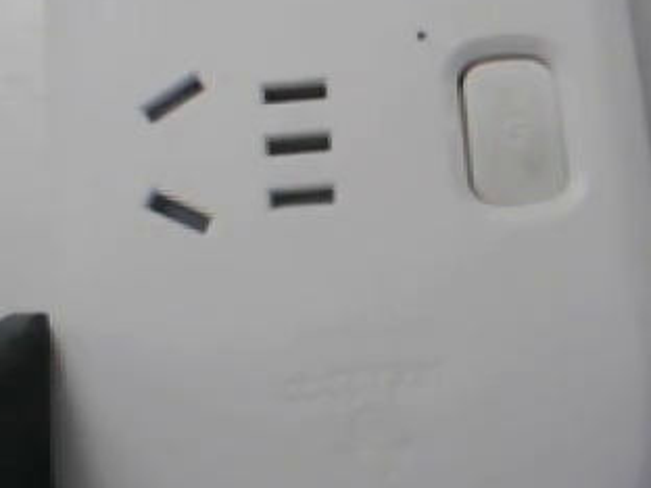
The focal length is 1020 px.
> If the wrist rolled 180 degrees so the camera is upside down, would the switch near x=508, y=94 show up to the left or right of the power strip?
left
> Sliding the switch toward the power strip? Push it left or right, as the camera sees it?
left
